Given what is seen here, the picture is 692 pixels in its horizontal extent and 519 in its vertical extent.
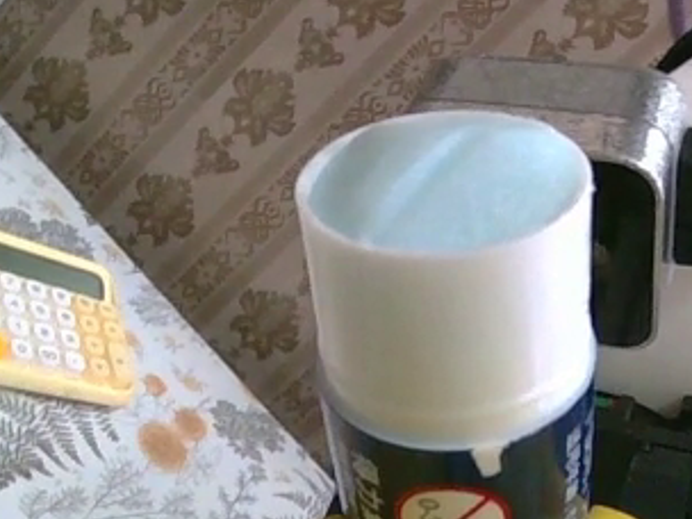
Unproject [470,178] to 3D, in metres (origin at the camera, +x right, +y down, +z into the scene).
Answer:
(0.010, -0.006, 0.071)

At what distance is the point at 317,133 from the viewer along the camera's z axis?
77.0 cm

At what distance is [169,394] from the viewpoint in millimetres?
690

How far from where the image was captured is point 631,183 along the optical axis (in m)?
0.118

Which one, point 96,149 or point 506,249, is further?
point 96,149

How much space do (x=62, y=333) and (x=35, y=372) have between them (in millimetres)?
43

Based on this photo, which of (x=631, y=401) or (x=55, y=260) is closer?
(x=631, y=401)

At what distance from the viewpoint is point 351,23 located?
0.743m

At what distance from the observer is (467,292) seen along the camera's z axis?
0.064 metres

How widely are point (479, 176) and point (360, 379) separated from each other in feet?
0.062

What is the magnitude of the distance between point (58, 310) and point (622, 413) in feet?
1.709

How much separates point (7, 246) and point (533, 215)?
0.615m

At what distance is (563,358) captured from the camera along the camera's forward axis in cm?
7.0

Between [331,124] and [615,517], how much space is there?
0.695 m

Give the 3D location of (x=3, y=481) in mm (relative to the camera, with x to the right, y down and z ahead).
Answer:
(-193, 126, 527)

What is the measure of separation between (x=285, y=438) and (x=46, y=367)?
23.8cm

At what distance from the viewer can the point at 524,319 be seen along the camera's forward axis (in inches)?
2.61

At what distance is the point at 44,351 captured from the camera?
1.929ft

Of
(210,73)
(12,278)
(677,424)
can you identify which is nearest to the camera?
(677,424)

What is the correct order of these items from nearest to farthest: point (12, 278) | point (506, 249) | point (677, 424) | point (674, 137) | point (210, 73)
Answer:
1. point (506, 249)
2. point (674, 137)
3. point (677, 424)
4. point (12, 278)
5. point (210, 73)

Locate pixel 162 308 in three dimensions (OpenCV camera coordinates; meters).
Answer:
(-0.150, 0.040, 0.758)

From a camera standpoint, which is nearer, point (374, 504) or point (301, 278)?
point (374, 504)

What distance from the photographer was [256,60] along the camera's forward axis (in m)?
0.774
